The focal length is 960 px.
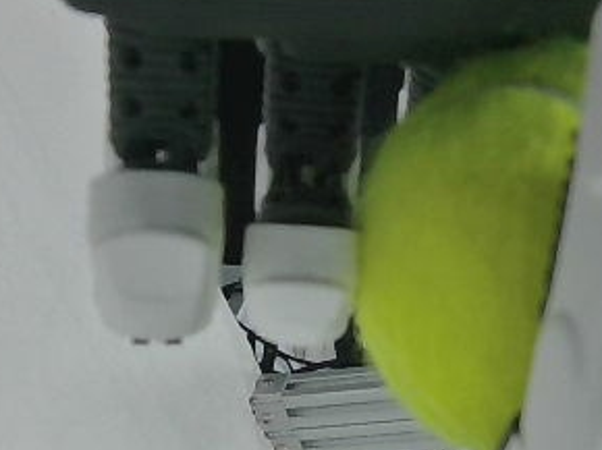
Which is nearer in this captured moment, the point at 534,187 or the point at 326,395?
the point at 534,187

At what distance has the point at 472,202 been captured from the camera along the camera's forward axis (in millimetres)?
106

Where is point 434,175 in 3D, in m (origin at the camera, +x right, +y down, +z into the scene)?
(0.015, -0.006, 0.109)

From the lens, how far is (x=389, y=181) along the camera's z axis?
0.387 ft

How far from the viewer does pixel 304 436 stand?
0.67 m

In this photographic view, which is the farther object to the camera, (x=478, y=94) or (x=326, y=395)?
(x=326, y=395)

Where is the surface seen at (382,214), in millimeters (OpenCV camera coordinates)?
(10, -1, 119)

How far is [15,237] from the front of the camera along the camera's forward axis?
45.2cm

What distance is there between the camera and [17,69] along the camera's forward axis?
468mm

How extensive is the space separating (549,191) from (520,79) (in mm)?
13

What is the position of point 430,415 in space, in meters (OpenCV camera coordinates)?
(0.016, 0.024, 0.118)

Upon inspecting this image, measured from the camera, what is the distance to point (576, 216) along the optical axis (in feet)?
0.28

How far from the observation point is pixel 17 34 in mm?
471

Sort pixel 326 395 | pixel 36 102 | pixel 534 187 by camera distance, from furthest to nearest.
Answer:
pixel 326 395 > pixel 36 102 > pixel 534 187

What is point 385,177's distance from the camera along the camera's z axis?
12.0 centimetres

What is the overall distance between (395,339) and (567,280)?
0.115 feet

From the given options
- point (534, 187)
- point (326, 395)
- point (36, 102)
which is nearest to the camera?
point (534, 187)

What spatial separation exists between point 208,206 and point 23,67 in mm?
368

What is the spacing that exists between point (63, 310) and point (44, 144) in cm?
8.2

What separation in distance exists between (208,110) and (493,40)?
42 millimetres

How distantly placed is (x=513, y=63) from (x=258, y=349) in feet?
2.00

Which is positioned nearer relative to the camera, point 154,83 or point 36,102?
point 154,83

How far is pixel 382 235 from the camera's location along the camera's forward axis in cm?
11.9
